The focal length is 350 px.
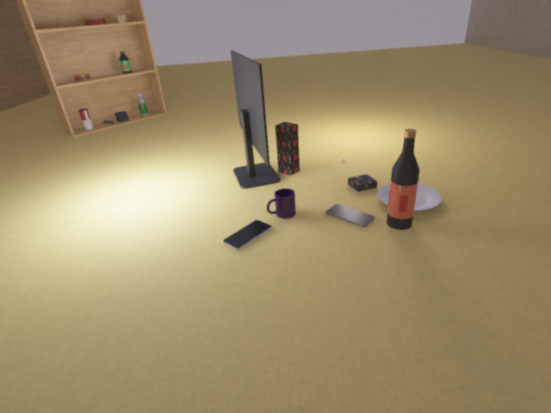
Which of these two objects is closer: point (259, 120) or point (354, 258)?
point (354, 258)

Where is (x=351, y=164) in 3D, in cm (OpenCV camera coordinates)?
(33.4, -18.3, 152.2)

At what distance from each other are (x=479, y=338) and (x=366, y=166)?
35.50 inches

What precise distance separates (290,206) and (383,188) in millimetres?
371

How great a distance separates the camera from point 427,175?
138.0 centimetres

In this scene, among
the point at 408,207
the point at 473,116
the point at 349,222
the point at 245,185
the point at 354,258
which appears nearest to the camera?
the point at 354,258

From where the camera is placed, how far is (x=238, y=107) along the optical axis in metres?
1.56

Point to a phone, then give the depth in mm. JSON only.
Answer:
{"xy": [247, 235], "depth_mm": 1083}

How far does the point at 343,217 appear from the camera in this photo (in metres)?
1.14

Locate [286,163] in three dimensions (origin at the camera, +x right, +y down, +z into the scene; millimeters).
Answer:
(45, -182, 1453)

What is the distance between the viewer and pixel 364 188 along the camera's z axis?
129.9 cm

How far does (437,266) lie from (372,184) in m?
0.47

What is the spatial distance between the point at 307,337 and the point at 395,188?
0.51m

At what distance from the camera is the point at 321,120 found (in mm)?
2138

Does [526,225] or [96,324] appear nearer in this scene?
[96,324]

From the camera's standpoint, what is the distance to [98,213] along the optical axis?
129.4cm

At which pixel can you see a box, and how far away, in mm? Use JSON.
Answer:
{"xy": [287, 148], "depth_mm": 1410}

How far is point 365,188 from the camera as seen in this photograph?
129.9 cm

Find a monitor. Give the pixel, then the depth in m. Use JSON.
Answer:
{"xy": [252, 122], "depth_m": 1.308}

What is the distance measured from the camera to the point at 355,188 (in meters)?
1.31
